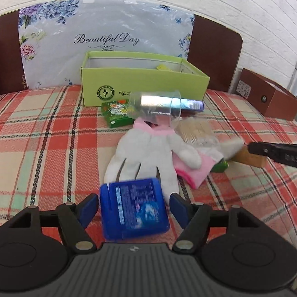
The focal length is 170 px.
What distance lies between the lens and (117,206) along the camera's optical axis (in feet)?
0.416

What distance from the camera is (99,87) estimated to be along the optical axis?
309mm

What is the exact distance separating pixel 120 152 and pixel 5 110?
32.0cm

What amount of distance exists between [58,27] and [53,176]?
373mm

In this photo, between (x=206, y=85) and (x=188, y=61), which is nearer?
(x=206, y=85)

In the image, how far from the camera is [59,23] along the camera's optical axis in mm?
295

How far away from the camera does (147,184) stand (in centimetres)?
14.2

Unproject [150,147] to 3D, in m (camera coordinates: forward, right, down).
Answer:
(0.246, 0.002, -0.002)

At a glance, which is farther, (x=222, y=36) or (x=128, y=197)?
(x=222, y=36)

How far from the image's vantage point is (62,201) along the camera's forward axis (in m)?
0.182

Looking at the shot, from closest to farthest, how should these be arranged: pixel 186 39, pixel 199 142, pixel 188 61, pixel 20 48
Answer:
1. pixel 199 142
2. pixel 20 48
3. pixel 186 39
4. pixel 188 61

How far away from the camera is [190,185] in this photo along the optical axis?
0.235m

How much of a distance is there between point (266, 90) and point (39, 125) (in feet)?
2.138

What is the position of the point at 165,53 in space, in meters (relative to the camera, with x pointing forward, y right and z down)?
(0.435, 0.053, -0.275)

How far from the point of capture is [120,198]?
5.17 inches

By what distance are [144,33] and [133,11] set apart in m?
0.072

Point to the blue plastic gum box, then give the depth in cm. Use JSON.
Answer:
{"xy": [134, 209], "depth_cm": 12.8}

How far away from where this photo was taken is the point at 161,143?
24.9cm
